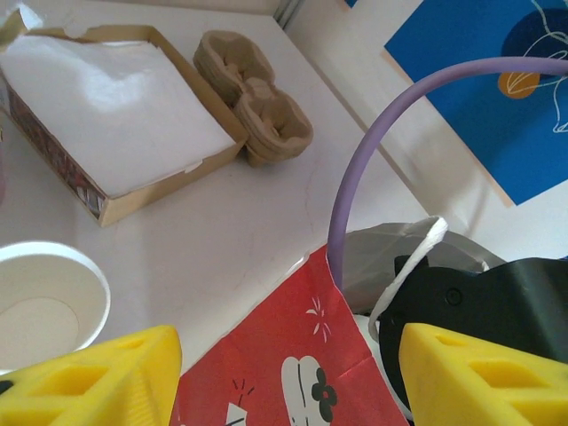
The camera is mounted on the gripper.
Q: To close the gap between the pulp carrier and the paper cup by moving only the paper cup, which way should the arm slide it in the image, left or right? Format: JSON
A: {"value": "right"}
Q: Is less or more of the paper cup found on the photo's left half than on its right half? Format: JSON
A: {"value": "more"}
Q: If a depth map placed the paper cup at the distance where the pulp carrier really is, would the mapped distance for the paper cup be too high or too low? Format: JSON
A: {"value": "too high"}
Q: Seen from the camera, would moving rightward make the gripper's sideways miss of the pulp carrier worse? Format: JSON
A: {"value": "yes"}
